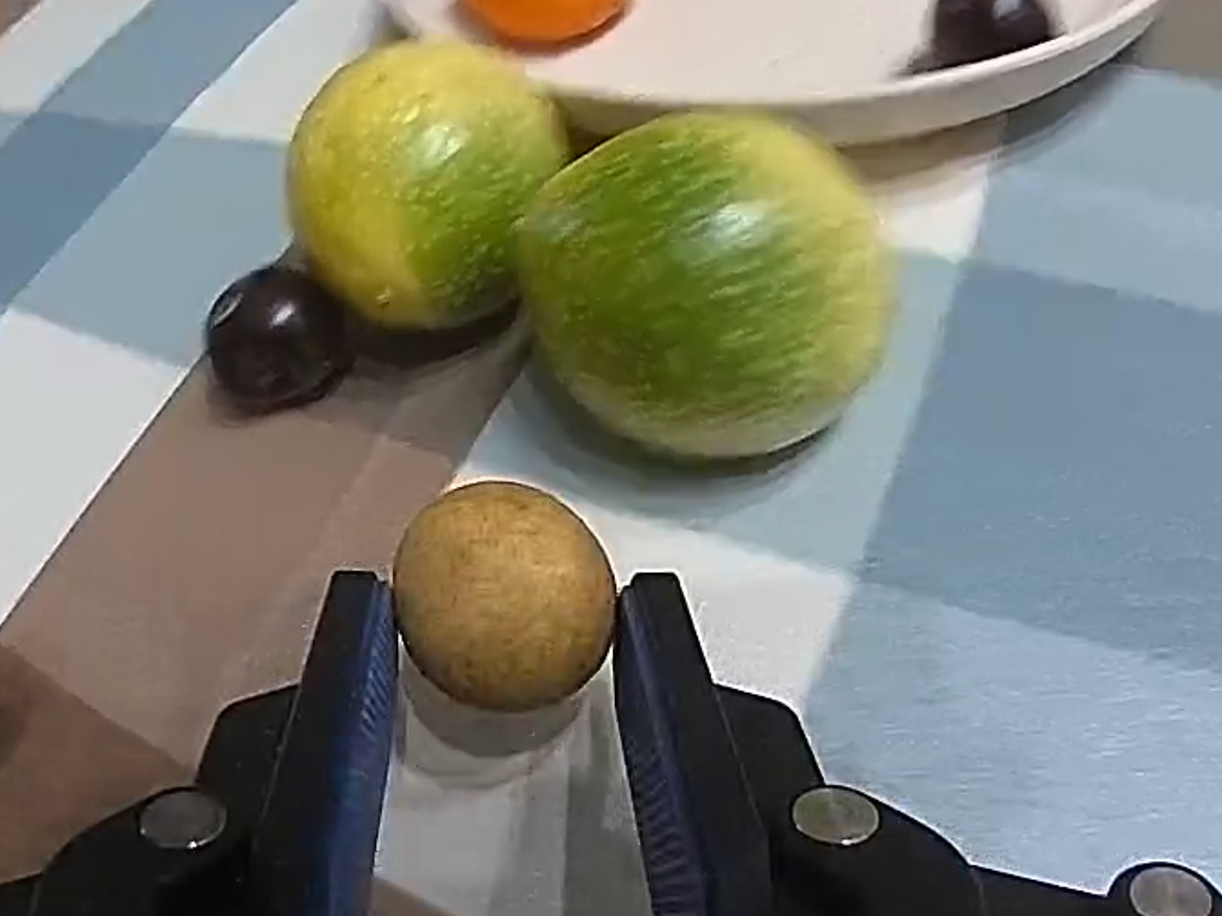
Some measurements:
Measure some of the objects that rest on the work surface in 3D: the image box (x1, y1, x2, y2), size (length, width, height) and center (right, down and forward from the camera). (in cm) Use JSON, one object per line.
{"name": "yellow green lemon", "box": [518, 113, 895, 460], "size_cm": [4.7, 3.5, 4.6], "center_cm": [1.6, -1.7, 15.6]}

